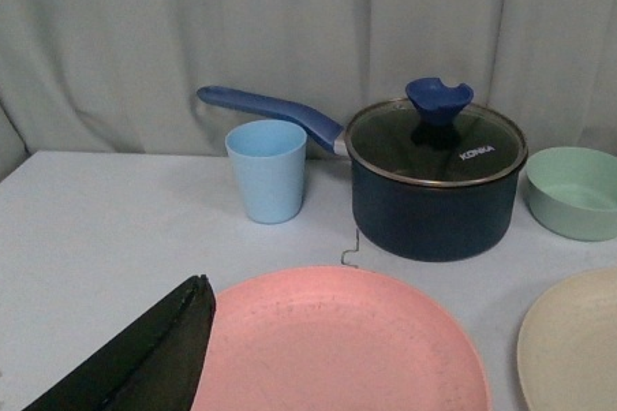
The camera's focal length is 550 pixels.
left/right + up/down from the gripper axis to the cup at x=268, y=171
The sideways and vertical offset from the gripper's axis to the cup at x=268, y=171 is 4.2 in to the left and 7.3 in down.

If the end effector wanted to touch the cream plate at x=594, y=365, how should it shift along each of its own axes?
You'd move 6.0 in to the right, 10.0 in down and 7.6 in forward.

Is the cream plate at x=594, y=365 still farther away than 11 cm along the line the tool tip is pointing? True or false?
true

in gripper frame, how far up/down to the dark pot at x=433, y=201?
The gripper's vertical error to the dark pot at x=433, y=201, expressed in its own frame, is 7.3 in down.

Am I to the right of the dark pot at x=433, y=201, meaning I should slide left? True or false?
false

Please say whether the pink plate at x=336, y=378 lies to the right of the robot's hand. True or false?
false

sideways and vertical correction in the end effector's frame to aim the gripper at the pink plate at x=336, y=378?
To center the pink plate at x=336, y=378 on the tool axis, the gripper moves 1.4 in to the left and 10.0 in down.

